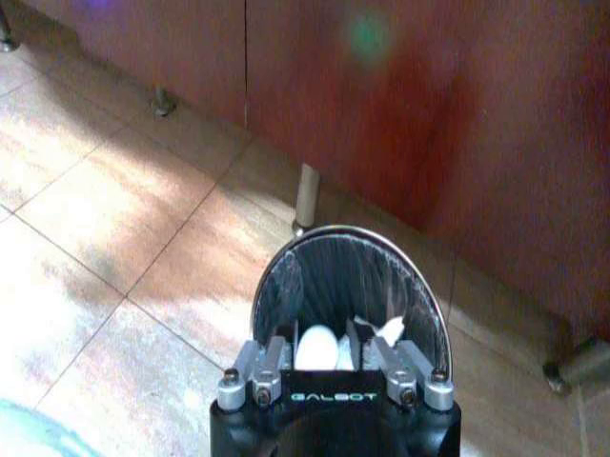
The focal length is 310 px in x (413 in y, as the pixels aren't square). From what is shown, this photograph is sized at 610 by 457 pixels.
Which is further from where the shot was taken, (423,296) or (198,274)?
(198,274)

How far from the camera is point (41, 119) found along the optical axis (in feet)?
2.517

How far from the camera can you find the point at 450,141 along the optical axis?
0.427m

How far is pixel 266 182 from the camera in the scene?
2.538 ft

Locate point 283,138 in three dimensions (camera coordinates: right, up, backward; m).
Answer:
(-0.042, 0.128, -0.550)

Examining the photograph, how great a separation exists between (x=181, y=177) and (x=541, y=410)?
845 millimetres

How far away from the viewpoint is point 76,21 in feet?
2.096

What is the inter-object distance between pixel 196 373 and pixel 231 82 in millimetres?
383

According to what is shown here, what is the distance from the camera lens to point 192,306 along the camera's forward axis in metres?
0.587

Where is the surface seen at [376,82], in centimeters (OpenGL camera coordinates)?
(9.7, 16.0, -43.4)

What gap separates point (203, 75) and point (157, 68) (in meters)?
0.112

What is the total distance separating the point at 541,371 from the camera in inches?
24.83

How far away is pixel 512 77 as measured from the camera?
36.2 centimetres

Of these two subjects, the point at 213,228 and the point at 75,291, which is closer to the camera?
the point at 75,291

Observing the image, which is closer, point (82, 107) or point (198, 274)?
point (198, 274)

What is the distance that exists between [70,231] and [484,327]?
87.7 centimetres

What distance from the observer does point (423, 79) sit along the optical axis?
0.405 metres
